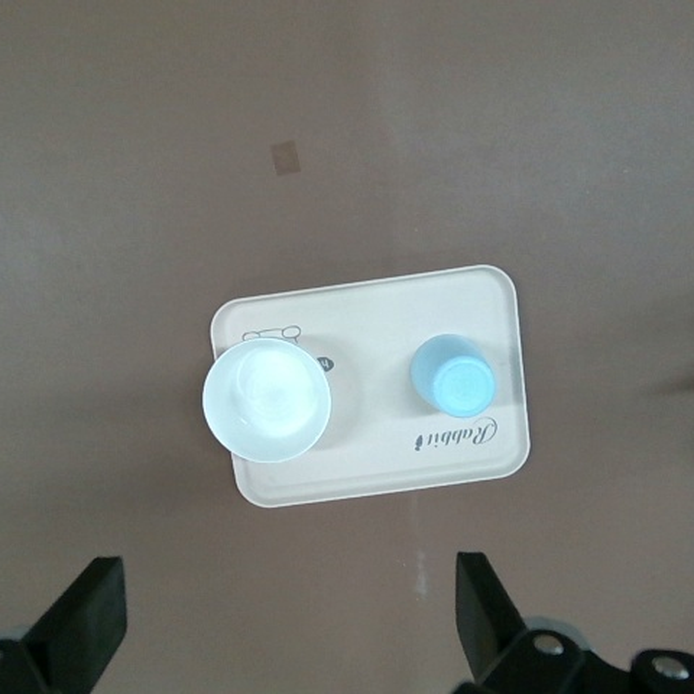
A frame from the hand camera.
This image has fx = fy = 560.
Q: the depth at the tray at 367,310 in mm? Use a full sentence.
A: The image puts the tray at 367,310 at a depth of 563 mm.
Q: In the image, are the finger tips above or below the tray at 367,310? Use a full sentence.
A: In the image, the finger tips are below the tray at 367,310.
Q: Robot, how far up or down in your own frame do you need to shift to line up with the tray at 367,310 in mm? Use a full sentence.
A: In the eye-in-hand camera, the up/down gap between the gripper's aim and the tray at 367,310 is 70 mm up.
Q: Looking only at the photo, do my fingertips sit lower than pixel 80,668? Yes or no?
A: No.
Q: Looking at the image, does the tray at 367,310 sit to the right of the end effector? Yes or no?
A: Yes.
